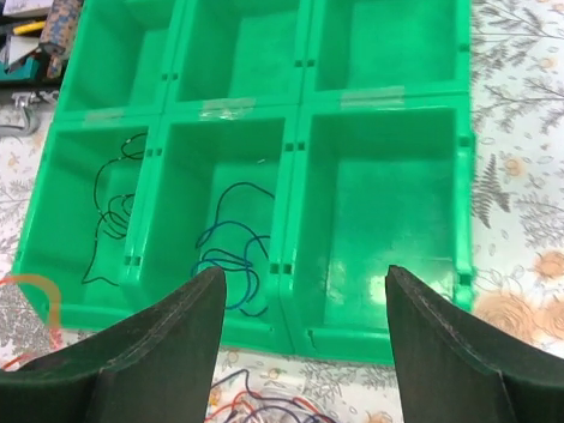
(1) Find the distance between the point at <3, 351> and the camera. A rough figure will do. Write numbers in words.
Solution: Forty-eight centimetres
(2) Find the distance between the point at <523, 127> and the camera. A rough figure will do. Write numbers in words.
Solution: Thirty-seven centimetres
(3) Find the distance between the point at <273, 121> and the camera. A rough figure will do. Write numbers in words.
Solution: Thirty-six centimetres
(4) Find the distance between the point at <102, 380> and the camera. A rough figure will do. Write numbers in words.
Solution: Six centimetres
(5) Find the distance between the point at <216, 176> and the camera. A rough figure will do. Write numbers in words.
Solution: Forty-five centimetres
